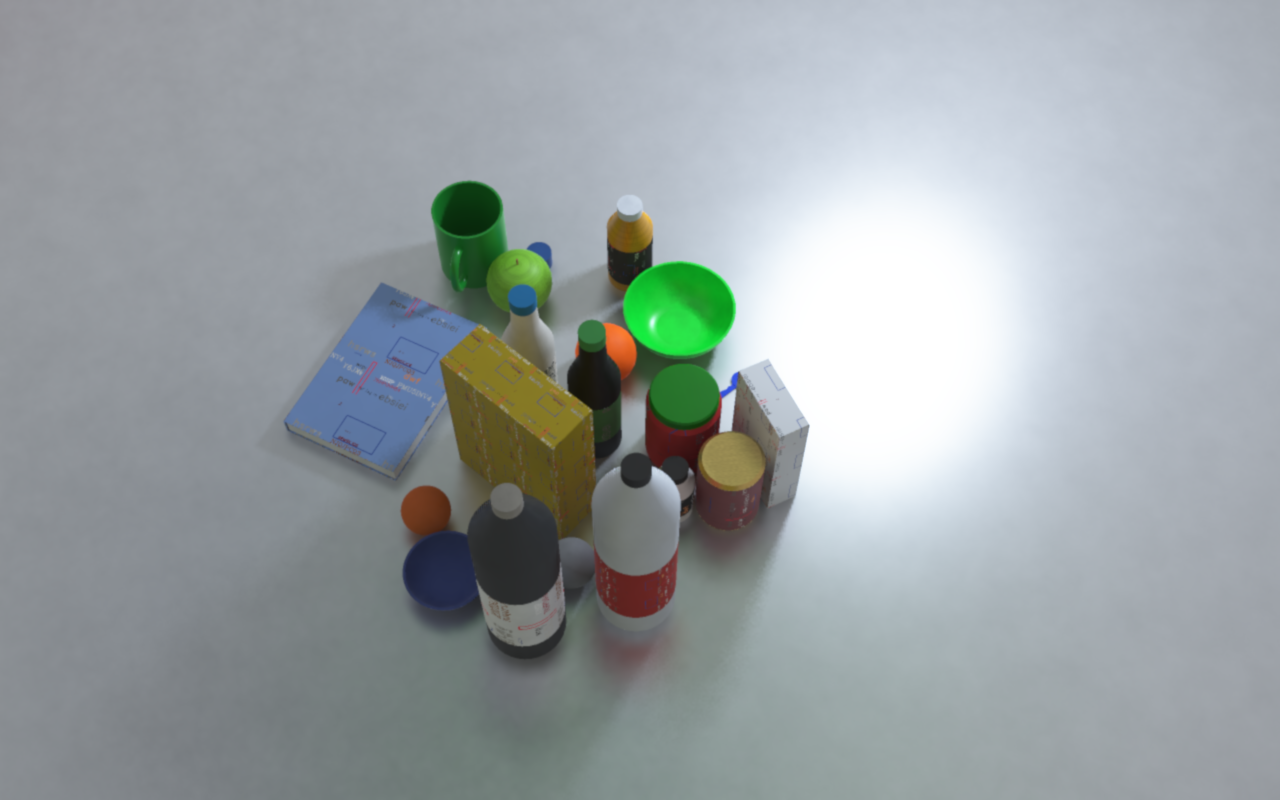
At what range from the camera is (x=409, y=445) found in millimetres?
1778

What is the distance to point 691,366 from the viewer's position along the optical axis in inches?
67.70

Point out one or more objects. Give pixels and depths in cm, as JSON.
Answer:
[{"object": "mug", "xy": [468, 218], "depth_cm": 192.7}, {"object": "box", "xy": [520, 426], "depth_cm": 156.7}]

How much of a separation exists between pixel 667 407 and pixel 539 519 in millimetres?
279

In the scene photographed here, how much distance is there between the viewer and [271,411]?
71.92 inches

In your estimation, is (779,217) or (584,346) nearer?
(584,346)

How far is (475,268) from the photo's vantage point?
1879 mm

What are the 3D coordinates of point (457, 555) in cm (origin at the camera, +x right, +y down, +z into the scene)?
(-20.6, 17.6, 172.7)

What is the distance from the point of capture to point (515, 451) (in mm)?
1634

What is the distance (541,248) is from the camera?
6.294 feet

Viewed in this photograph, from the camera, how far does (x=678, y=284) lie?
189.5 centimetres

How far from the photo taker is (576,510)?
5.642ft

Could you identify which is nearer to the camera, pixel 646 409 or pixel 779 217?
pixel 646 409

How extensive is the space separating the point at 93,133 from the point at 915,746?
131.8 cm

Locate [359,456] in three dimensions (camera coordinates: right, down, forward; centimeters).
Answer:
(-32.5, 6.5, 177.1)

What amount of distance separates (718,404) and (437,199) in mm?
443

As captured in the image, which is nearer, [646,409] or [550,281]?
[646,409]

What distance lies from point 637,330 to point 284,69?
65.2 cm
